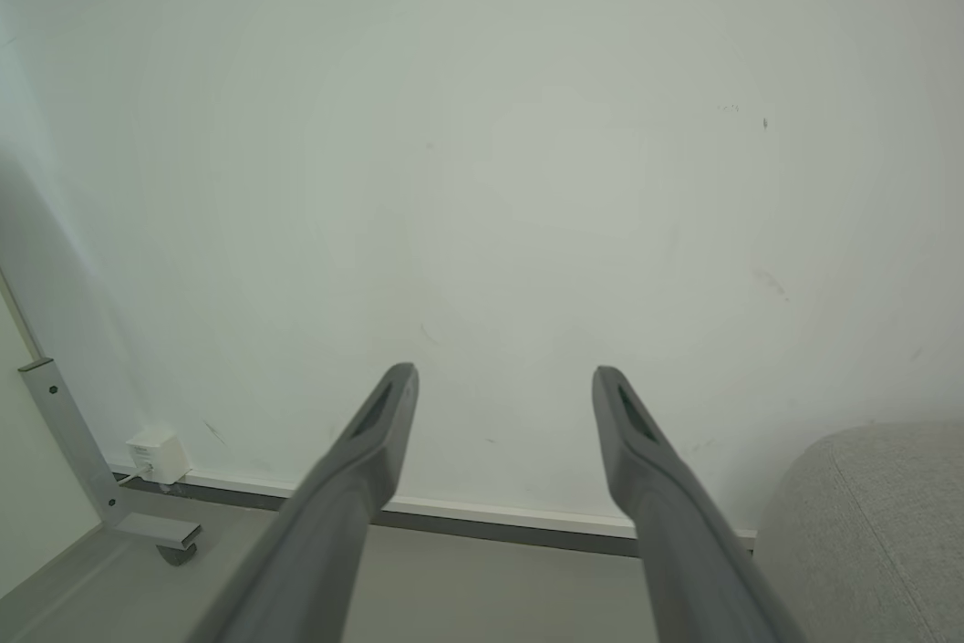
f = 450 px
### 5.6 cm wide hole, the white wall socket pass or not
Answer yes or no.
No.

